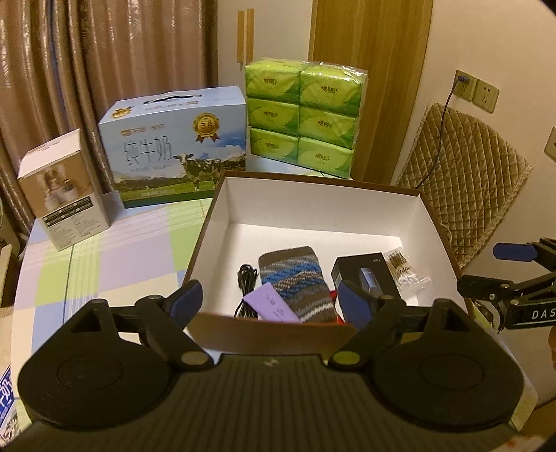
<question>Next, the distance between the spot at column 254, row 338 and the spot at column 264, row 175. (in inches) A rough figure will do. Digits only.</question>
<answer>10</answer>
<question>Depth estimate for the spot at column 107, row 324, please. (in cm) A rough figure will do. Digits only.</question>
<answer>7</answer>
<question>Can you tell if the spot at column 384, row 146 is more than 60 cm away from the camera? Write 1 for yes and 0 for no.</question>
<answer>1</answer>
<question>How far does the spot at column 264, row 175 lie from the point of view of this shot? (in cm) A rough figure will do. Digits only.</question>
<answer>40</answer>
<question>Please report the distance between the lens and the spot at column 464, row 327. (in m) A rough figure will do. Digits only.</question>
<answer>0.07</answer>
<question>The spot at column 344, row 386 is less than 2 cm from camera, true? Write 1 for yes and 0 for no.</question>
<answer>0</answer>
